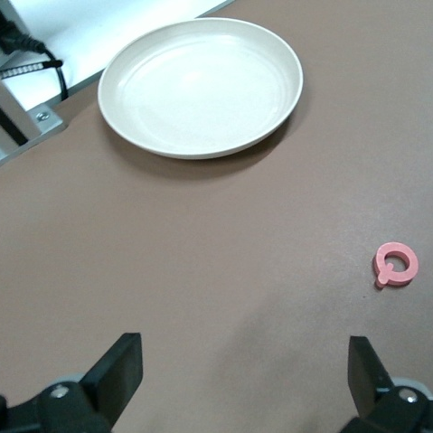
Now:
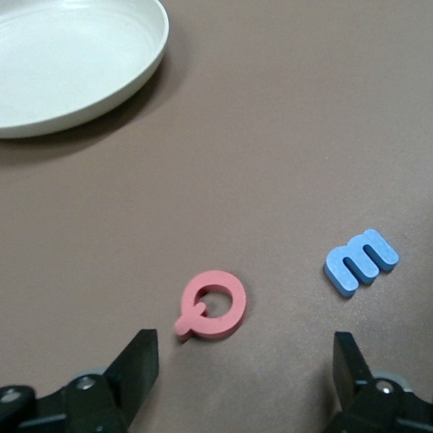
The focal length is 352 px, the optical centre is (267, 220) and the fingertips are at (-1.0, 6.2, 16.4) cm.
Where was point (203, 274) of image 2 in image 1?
[385, 244]
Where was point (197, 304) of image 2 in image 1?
[387, 264]
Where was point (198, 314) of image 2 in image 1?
[390, 270]
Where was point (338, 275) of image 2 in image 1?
out of view
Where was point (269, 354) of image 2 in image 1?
out of view
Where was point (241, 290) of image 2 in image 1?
[412, 253]
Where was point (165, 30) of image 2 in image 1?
[300, 74]
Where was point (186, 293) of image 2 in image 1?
[378, 257]
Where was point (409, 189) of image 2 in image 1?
out of view
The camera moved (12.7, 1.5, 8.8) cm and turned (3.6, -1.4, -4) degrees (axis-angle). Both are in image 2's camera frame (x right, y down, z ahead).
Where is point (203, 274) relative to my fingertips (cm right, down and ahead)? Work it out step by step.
Same point in image 1: (385, 244)
Lens distortion: small
Without the rotation = (385, 244) rotated by (-3.6, 1.4, 4) degrees = (393, 275)
Disparity in x = 393 − 203 = 190 px
Pixels from centre = 393 − 267 = 126 px
Depth = (focal length × move right − pixels from centre × move ahead) / disparity = (352 × 12.7 − 126 × 8.8) / 190 = (4470.4 − 1108.8) / 190 = 3361.6 / 190 = 17.7 cm
Right of the camera = (x − centre x) × depth / focal length = (203 − 267) × 17.7 / 352 = -3.2 cm
Down from the camera = (y − centre y) × depth / focal length = (274 − 220) × 17.7 / 352 = 2.7 cm
Offset = (right, down, depth) − fingertips = (-3.2, 2.7, 17.7) − (-1.0, 6.2, 16.4) = (-2.2, -3.5, 1.3) cm
Between the fingers? no
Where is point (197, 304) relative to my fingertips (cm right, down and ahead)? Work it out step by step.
Same point in image 1: (387, 264)
Lens distortion: small
Without the rotation = (387, 264) rotated by (-3.6, 1.4, 4) degrees = (394, 296)
Disparity in x = 394 − 197 = 197 px
Pixels from centre = 394 − 267 = 127 px
Depth = (focal length × move right − pixels from centre × move ahead) / disparity = (352 × 12.7 − 127 × 8.8) / 197 = (4470.4 − 1117.6) / 197 = 3352.8 / 197 = 17.0 cm
Right of the camera = (x − centre x) × depth / focal length = (197 − 267) × 17.0 / 352 = -3.4 cm
Down from the camera = (y − centre y) × depth / focal length = (304 − 220) × 17.0 / 352 = 4.1 cm
Offset = (right, down, depth) − fingertips = (-3.4, 4.1, 17.0) − (-1.0, 6.2, 16.4) = (-2.4, -2.1, 0.6) cm
Between the fingers? no
